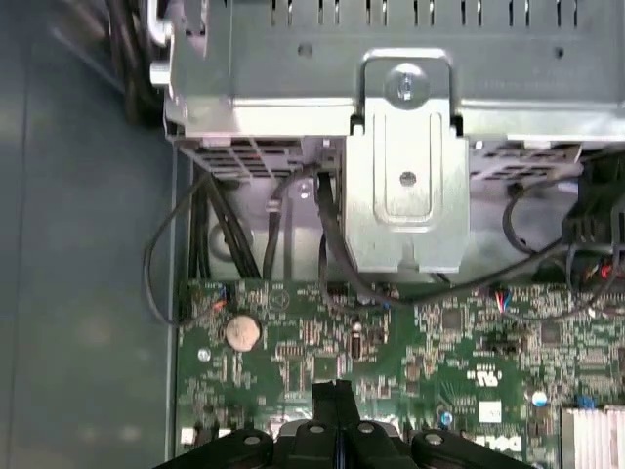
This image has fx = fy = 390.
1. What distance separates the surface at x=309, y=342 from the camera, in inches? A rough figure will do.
9 in
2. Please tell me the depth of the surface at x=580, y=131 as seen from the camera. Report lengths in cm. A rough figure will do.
15 cm
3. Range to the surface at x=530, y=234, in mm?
242 mm
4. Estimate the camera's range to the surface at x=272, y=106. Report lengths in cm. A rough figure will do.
15 cm
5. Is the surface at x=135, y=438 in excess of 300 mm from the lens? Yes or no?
no
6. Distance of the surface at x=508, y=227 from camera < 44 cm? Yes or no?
yes
